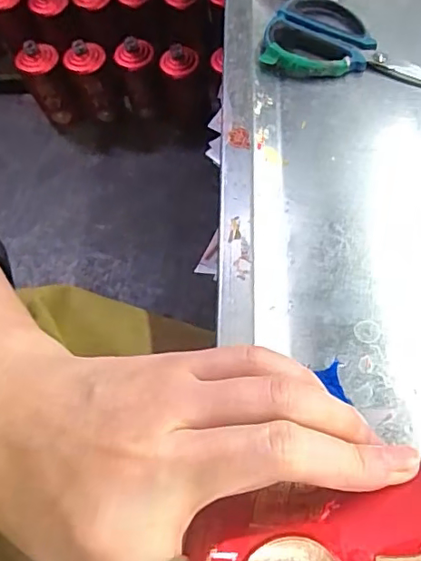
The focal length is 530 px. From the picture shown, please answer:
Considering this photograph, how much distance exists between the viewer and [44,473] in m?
0.192

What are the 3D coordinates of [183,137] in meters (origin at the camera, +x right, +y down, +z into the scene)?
(-0.049, -0.316, 1.181)

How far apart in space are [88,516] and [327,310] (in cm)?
19.7

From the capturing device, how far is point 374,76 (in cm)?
41.5

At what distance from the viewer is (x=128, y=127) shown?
1.191m

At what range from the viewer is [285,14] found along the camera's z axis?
1.437ft

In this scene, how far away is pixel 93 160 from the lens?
3.960 ft

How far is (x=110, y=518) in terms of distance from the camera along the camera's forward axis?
177mm

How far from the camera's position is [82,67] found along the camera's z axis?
109.9cm

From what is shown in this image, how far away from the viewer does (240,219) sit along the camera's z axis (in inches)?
14.41

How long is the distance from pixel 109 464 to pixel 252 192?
0.235 metres

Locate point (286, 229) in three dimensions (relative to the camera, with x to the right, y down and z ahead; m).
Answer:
(0.055, -0.036, 0.362)

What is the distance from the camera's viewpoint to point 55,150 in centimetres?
123.1

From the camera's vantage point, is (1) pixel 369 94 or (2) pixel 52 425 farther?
(1) pixel 369 94

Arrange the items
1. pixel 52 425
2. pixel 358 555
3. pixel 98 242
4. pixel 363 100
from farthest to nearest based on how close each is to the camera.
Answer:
pixel 98 242 > pixel 363 100 > pixel 52 425 > pixel 358 555

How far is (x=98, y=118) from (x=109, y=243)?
0.291m

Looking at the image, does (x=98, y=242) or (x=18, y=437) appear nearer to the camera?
(x=18, y=437)

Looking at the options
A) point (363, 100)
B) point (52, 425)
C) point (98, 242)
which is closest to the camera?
point (52, 425)

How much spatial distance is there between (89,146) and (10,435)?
108.0cm

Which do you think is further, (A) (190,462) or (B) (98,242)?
(B) (98,242)

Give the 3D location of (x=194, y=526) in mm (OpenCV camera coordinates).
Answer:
(-3, 85, 192)

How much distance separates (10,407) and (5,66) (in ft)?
4.327

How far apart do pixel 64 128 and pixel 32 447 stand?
3.630 ft
